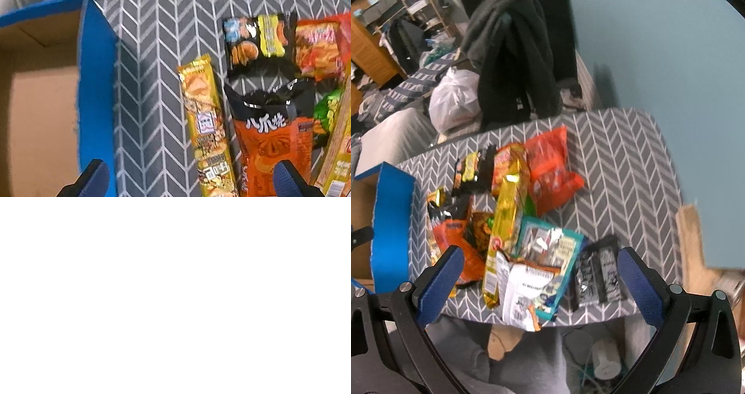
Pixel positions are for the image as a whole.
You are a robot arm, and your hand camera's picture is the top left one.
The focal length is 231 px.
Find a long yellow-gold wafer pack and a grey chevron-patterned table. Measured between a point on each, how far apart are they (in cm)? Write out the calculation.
Long yellow-gold wafer pack: at (212, 146), depth ≈ 24.7 cm
Grey chevron-patterned table: at (153, 85), depth ≈ 28.8 cm
Difference across the image ≈ 9.8 cm
Depth difference = 28.8 − 24.7 = 4.1 cm
Straight-line distance = √(difference across the image² + depth difference²) = √(9.8² + 4.1²) = 10.6 cm
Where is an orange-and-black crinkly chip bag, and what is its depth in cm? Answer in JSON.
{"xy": [270, 146], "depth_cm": 20.6}
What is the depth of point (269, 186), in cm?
21.9
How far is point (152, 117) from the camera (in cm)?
28.2
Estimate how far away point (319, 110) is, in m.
0.25
